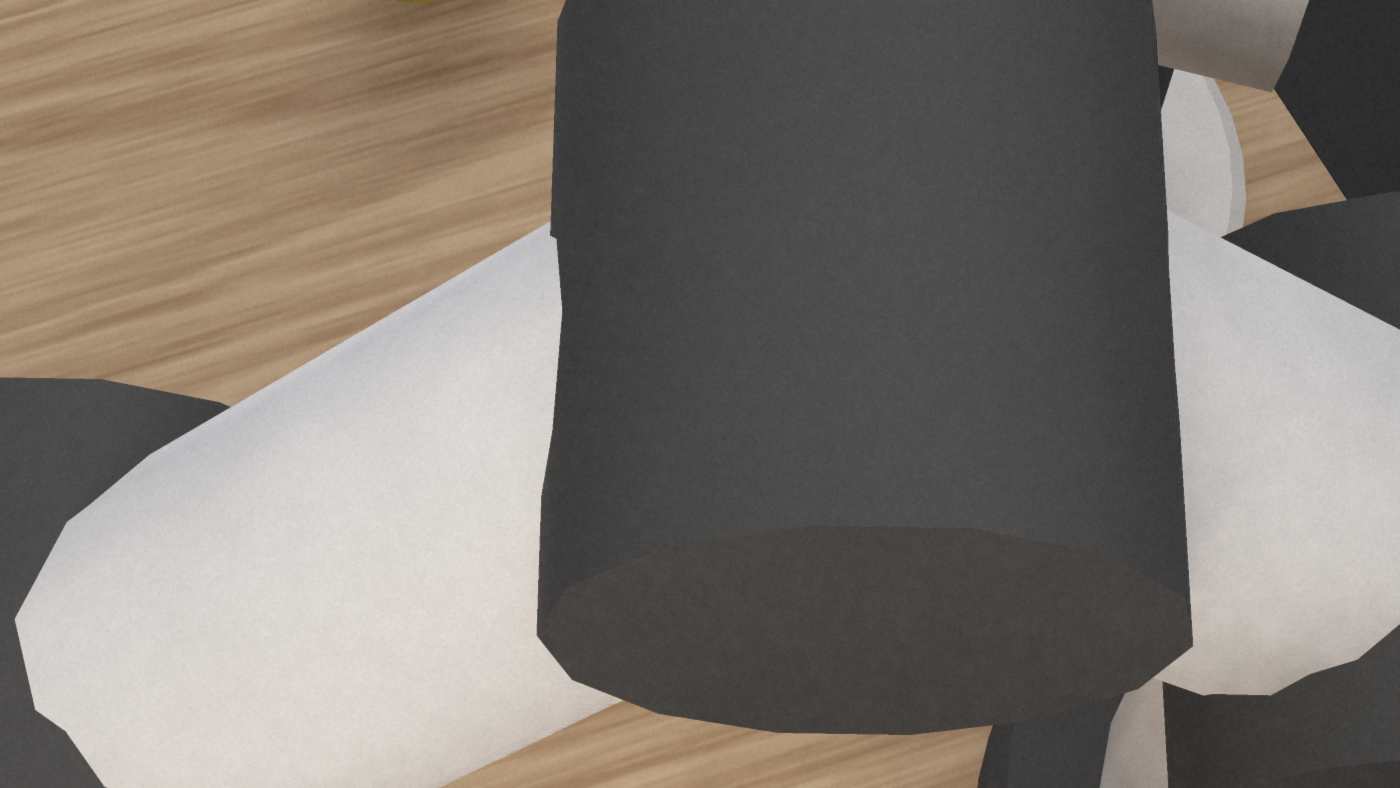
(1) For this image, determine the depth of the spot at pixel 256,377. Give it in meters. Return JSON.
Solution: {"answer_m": 0.714}
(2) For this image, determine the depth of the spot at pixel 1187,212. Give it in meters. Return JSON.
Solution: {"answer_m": 0.695}
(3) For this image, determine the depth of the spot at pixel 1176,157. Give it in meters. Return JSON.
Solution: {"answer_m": 0.701}
